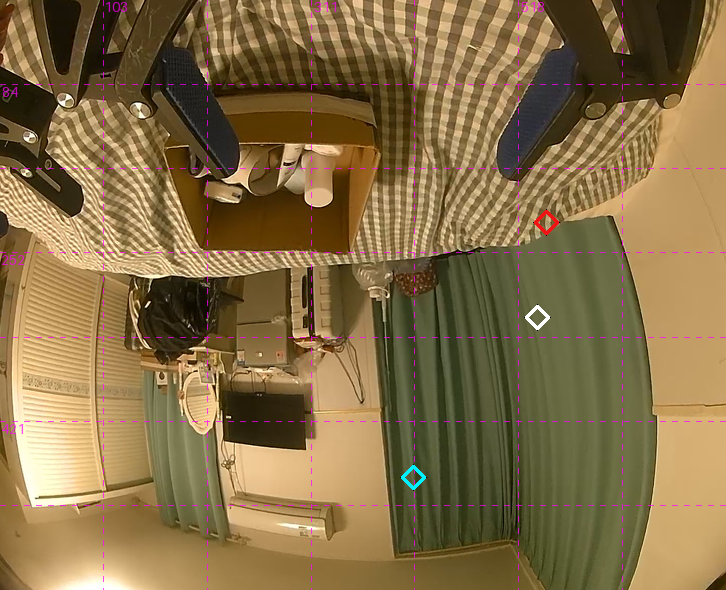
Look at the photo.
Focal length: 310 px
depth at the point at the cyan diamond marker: 206 cm
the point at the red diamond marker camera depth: 40 cm
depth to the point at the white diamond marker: 140 cm
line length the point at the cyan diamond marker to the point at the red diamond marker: 224 cm
